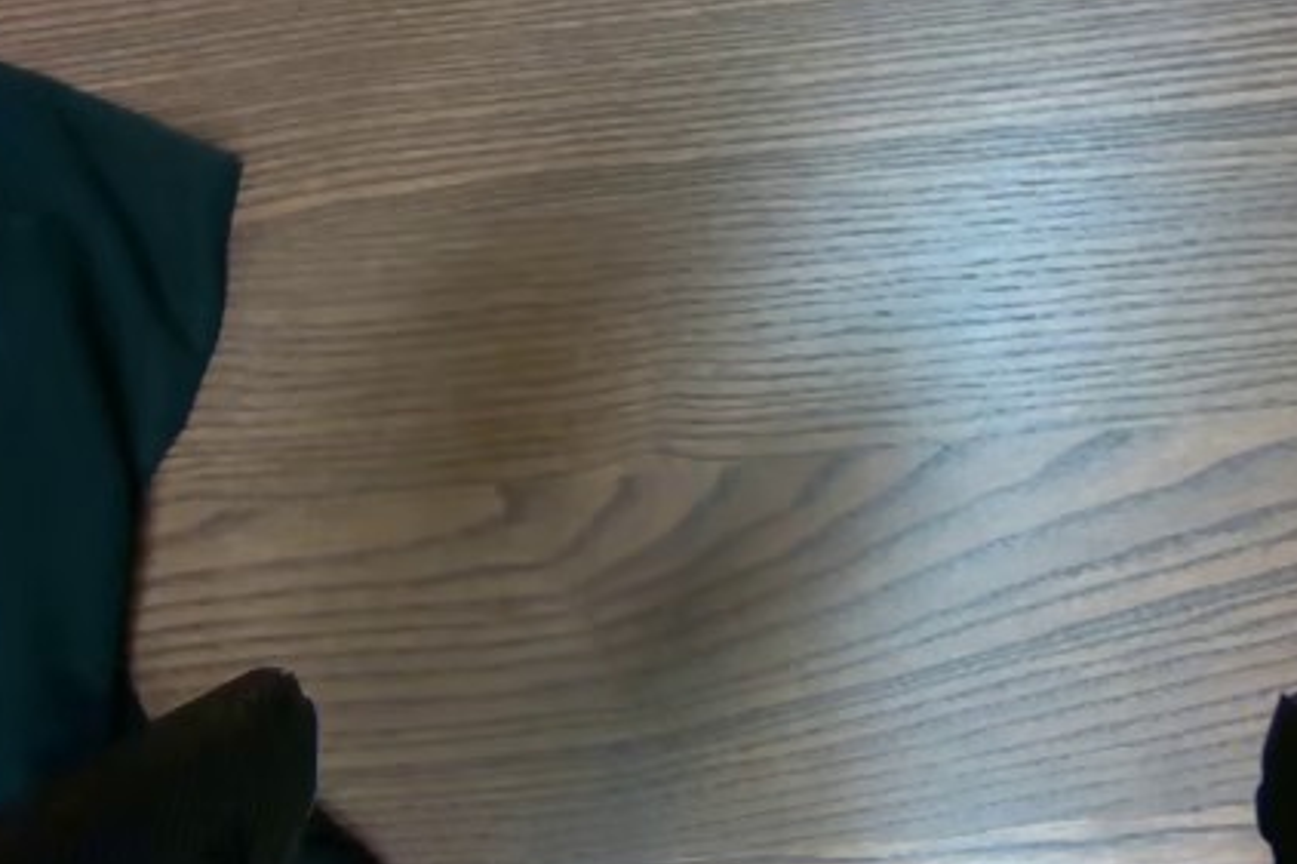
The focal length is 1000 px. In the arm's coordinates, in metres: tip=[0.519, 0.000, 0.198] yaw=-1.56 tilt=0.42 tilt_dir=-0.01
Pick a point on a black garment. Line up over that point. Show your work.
Black garment: pixel (13, 207)
Spot straight below the gripper: (781, 466)
Error right in the image ≈ -0.216 m
Error up in the image ≈ 0.072 m
Image right, in the arm's axes = (cos(yaw), sin(yaw)) = (cos(-1.56), sin(-1.56)) = (0.011, -1.000)
Image up, in the arm's axes = (-sin(yaw), cos(yaw)) = (1.000, 0.011)
Move = error right × image right + error up × image up = -0.216 × (0.011, -1.000) + 0.072 × (1.000, 0.011) = (0.070, 0.217) m
Target = tip + move = (0.519, 0.000) + (0.070, 0.217) = (0.589, 0.217) m
Length of the move = √(0.070² + 0.217²) = 0.228 m
Lined up before moving (within 0.02 m)? 0.228 ≥ 0.02, so no
